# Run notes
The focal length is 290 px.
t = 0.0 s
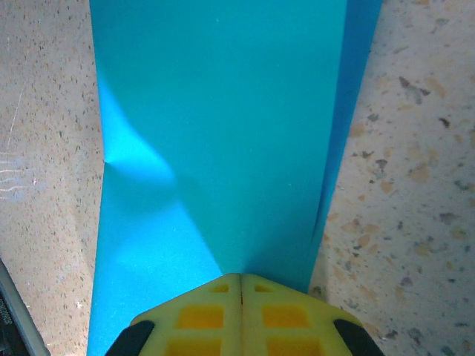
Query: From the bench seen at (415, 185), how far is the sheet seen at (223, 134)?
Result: Approximately 0.054 metres.
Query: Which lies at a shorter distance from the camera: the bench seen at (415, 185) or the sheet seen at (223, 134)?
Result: The bench.
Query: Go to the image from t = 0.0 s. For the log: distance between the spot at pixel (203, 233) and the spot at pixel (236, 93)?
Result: Approximately 0.048 metres.
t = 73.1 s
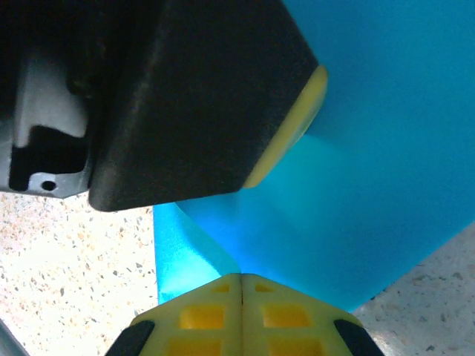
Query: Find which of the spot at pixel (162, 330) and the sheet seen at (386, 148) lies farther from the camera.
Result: The sheet seen at (386, 148).
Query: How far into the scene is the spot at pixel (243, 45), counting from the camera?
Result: Approximately 0.049 metres.
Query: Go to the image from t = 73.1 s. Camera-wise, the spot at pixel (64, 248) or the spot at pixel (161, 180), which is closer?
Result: The spot at pixel (161, 180).
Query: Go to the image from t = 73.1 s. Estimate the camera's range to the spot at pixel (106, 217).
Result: Approximately 0.149 metres.
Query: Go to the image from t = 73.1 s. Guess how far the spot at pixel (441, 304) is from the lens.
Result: Approximately 0.089 metres.
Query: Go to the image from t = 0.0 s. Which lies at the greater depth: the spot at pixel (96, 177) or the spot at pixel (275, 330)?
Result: The spot at pixel (96, 177).
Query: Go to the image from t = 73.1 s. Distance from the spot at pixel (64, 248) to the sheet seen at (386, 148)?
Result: Approximately 0.172 metres.
